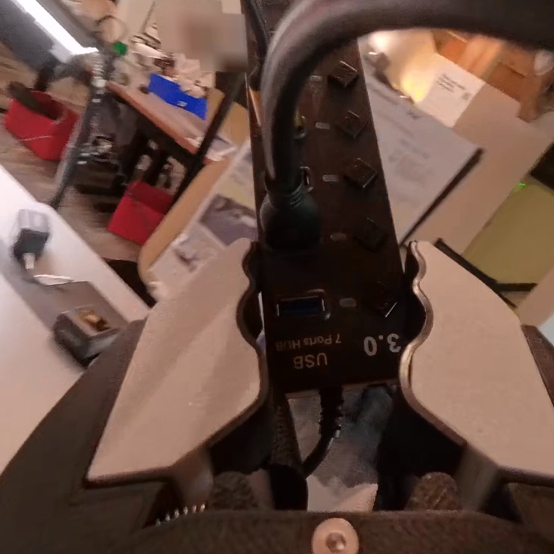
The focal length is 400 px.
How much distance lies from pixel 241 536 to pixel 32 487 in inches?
1.35

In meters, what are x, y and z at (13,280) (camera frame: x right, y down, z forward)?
(-0.430, 0.004, 0.747)

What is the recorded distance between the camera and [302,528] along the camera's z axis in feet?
0.171

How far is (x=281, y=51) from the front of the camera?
7.0 centimetres

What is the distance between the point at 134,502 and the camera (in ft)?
0.204

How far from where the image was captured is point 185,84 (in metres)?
3.003

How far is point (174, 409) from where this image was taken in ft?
0.246

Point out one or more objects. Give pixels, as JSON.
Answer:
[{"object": "black USB hub", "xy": [325, 206]}, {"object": "thick black cable", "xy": [287, 155]}]

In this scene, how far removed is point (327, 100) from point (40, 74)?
829 millimetres

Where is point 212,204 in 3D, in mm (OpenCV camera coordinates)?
(-90, -112, 628)

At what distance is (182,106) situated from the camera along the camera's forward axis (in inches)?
108.89

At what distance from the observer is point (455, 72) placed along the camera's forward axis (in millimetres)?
2348

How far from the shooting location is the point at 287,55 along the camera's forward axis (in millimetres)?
69
